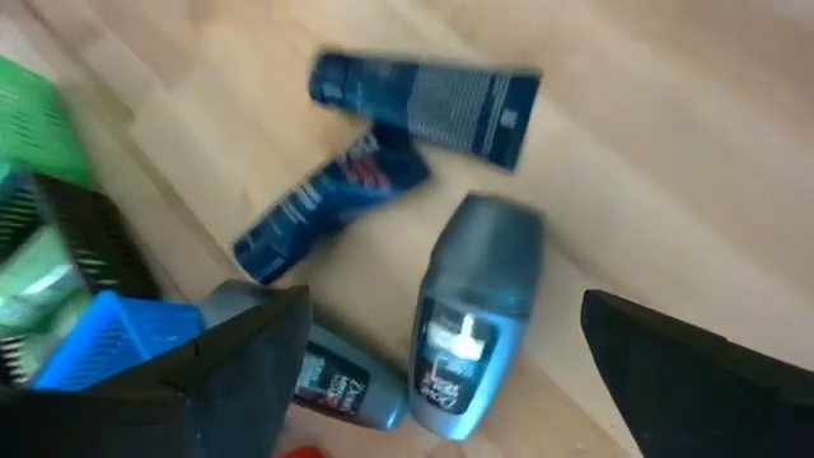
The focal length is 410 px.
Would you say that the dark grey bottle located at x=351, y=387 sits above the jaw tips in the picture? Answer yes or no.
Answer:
no
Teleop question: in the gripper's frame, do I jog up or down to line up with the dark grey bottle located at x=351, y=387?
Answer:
down
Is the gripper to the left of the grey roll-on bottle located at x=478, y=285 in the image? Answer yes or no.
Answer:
yes
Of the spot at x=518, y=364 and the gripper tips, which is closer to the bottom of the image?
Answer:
the spot at x=518, y=364
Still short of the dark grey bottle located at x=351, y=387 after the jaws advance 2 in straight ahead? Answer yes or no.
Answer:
yes
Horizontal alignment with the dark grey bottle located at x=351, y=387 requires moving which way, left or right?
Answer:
left
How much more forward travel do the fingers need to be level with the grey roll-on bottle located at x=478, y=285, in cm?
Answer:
about 4.9 cm
